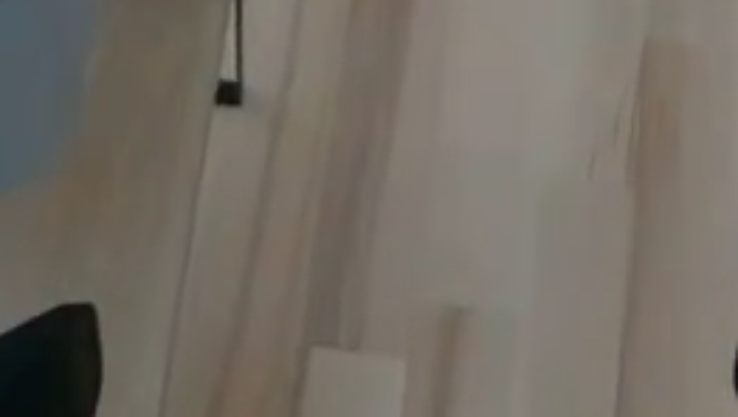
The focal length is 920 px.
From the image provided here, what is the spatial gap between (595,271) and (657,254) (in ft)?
0.10

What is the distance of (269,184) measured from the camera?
39.3cm

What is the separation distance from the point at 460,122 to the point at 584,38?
7.3 cm

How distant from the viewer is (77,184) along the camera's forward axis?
0.777ft

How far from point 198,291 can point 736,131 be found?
257 mm

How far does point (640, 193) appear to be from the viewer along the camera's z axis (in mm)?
415

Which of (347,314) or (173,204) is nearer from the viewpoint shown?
(173,204)

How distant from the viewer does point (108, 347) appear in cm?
23.1

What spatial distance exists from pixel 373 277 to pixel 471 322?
0.153ft

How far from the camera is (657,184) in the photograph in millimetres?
416

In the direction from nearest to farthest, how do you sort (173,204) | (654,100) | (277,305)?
(173,204)
(277,305)
(654,100)

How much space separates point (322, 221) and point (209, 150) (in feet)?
0.19

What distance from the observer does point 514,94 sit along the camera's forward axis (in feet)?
1.36

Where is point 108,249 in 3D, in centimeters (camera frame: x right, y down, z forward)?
(-6.7, 1.1, 23.5)

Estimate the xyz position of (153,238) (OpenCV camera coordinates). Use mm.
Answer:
(-56, 8, 237)

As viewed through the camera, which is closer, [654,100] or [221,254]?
[221,254]

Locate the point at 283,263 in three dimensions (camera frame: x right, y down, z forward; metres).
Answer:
(-0.037, 0.023, 0.388)

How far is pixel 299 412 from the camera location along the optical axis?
378 mm

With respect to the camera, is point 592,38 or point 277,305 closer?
point 277,305

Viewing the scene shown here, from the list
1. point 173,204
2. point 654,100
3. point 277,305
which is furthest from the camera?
point 654,100

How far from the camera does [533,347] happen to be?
0.40 m

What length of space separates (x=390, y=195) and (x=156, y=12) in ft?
0.57

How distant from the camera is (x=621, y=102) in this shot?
421 millimetres
